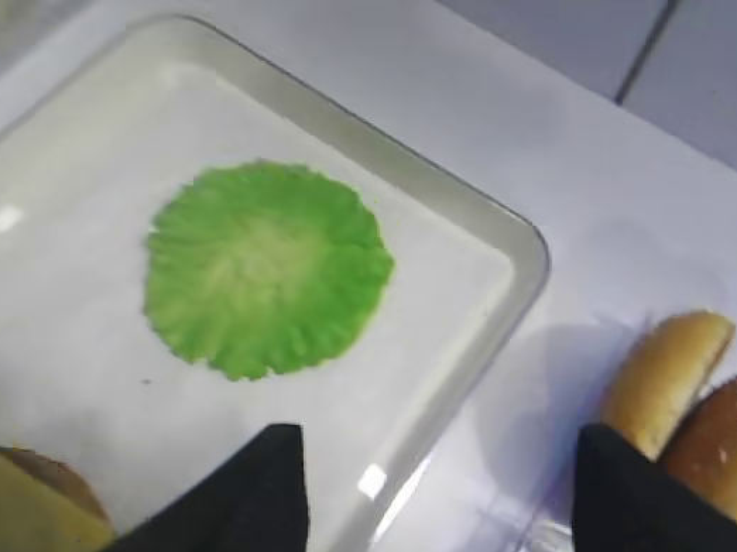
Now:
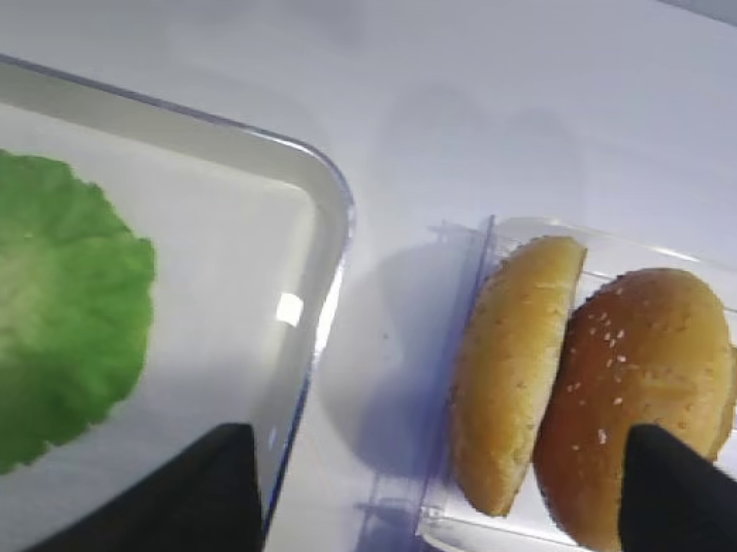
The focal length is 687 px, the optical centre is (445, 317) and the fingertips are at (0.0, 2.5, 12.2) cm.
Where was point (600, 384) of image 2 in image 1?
[729, 420]
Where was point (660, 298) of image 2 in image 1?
out of view
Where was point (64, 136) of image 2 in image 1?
[365, 177]
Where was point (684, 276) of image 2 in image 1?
out of view
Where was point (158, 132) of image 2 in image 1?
[428, 190]
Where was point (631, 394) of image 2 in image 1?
out of view
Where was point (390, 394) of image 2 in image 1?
[529, 429]
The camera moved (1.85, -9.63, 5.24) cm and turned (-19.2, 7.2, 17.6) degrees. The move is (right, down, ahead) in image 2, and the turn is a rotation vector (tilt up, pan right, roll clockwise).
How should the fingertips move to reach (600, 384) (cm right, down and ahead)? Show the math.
Match in image 1: (729, 420)
Lens distortion: small
Without the rotation = (729, 420) rotated by (19.2, -7.2, -17.6) degrees = (621, 114)
Parallax in y = 114 − 384 = -270 px
Pixels from centre = 114 − 317 = -203 px
Depth = (focal length × move down − pixels from centre × move ahead) ÷ parallax = (687 × (-9.63) − (-203) × 5.24) ÷ (-270) = (-6615.81 − (-1063.72)) ÷ (-270) = -5552.09 ÷ (-270) = 20.6 cm
Right of the camera = (x − centre x) × depth ÷ focal length = (600 − 445) × 20.6 ÷ 687 = 4.6 cm
Down from the camera = (y − centre y) × depth ÷ focal length = (384 − 317) × 20.6 ÷ 687 = 2.0 cm
From the fingertips = (right, down, depth) − fingertips = (4.6, 2.0, 20.6) − (0.0, 2.5, 12.2) = (4.6, -0.5, 8.4) cm
Between the fingers? no
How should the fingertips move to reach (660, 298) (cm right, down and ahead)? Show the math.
Match in image 1: out of view, so can't triangulate
Estimated depth ≈ 20.9 cm
Right of the camera = (x − centre x) × depth ÷ focal length = (660 − 445) × 20.9 ÷ 687 = 6.5 cm
Down from the camera = (y − centre y) × depth ÷ focal length = (298 − 317) × 20.9 ÷ 687 = -0.6 cm
From the fingertips = (right, down, depth) − fingertips = (6.5, -0.6, 20.9) − (0.0, 2.5, 12.2) = (6.5, -3.1, 8.7) cm
Between the fingers? no
